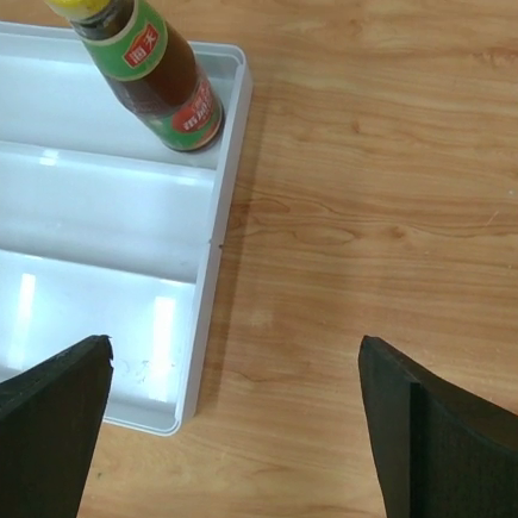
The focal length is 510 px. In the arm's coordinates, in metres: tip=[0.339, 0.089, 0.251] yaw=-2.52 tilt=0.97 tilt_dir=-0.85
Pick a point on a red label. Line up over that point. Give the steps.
Red label: at (141, 48)
Spot straight below the gripper: (291, 337)
Gap right in the picture ≈ -0.062 m
Gap up in the picture ≈ 0.144 m
Picture right, in the arm's axes = (cos(yaw), sin(yaw)) = (cos(-2.52), sin(-2.52)) = (-0.813, -0.582)
Picture up, in the arm's axes = (-sin(yaw), cos(yaw)) = (0.582, -0.813)
Move = gap right × picture right + gap up × picture up = -0.062 × (-0.813, -0.582) + 0.144 × (0.582, -0.813) = (0.134, -0.081) m
Target = tip + move = (0.339, 0.089) + (0.134, -0.081) = (0.473, 0.008) m
Length of the move = √(0.134² + (-0.081)²) = 0.157 m
Already lined up (within 0.02 m)? 0.157 ≥ 0.02, so no
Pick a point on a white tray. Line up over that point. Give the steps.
White tray: at (45, 230)
Spot straight below the gripper: (291, 337)
Gap right in the picture ≈ -0.195 m
Gap up in the picture ≈ 0.085 m
Picture right, in the arm's axes = (cos(yaw), sin(yaw)) = (cos(-2.52), sin(-2.52)) = (-0.813, -0.582)
Picture up, in the arm's axes = (-sin(yaw), cos(yaw)) = (0.582, -0.813)
Move = gap right × picture right + gap up × picture up = -0.195 × (-0.813, -0.582) + 0.085 × (0.582, -0.813) = (0.208, 0.044) m
Target = tip + move = (0.339, 0.089) + (0.208, 0.044) = (0.547, 0.133) m
Length of the move = √(0.208² + 0.044²) = 0.213 m
Already lined up (within 0.02 m)? 0.213 ≥ 0.02, so no
